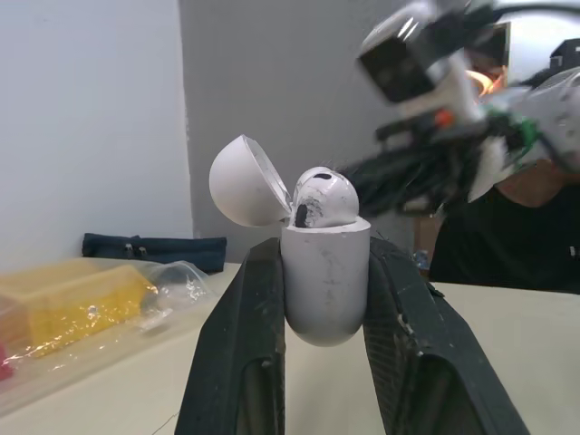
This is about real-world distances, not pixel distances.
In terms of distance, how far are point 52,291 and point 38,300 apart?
20 millimetres

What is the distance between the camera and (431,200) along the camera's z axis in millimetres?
223

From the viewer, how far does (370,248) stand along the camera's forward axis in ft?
0.270

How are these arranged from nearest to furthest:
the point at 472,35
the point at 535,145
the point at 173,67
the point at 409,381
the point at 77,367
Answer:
1. the point at 409,381
2. the point at 472,35
3. the point at 535,145
4. the point at 77,367
5. the point at 173,67

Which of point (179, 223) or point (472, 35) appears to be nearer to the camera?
point (472, 35)

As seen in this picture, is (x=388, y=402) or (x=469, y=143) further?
(x=469, y=143)

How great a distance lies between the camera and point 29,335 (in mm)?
388

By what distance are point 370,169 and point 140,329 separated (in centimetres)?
38.4

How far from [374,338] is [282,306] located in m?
0.022

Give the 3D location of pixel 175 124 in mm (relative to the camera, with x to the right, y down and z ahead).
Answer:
(-285, -235, 871)

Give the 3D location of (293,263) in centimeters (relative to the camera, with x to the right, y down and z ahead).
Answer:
(0.1, 1.0, 7.9)

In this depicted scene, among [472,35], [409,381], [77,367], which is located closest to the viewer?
[409,381]

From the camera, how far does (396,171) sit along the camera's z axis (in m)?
0.203

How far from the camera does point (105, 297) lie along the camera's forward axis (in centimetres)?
46.2

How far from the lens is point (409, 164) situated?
0.206 metres

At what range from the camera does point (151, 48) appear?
2.666ft

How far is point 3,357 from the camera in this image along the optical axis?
356 mm

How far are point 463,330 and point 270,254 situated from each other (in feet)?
0.141

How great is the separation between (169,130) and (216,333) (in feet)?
2.874

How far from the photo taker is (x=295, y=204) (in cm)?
8.6

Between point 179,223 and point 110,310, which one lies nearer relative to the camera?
point 110,310

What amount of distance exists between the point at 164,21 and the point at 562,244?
44.36 inches

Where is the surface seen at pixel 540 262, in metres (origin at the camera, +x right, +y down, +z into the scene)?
(0.647, 0.111, 0.898)
